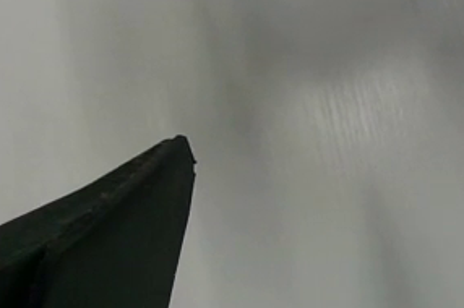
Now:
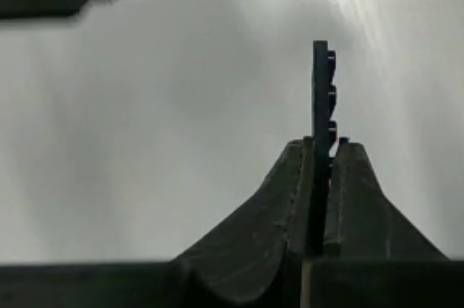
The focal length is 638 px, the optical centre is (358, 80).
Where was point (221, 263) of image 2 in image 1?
on the gripper
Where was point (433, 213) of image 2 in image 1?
out of view
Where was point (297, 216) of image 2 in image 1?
on the gripper
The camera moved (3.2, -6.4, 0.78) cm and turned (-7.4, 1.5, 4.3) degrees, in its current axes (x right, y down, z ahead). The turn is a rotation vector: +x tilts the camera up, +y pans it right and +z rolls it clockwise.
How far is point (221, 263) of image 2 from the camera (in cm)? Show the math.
Same point in image 1: it moves with the camera, so can't triangulate
Depth ≈ 7.8 cm
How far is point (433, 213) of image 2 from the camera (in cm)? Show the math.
Same point in image 1: out of view, so can't triangulate
Depth ≈ 32.8 cm
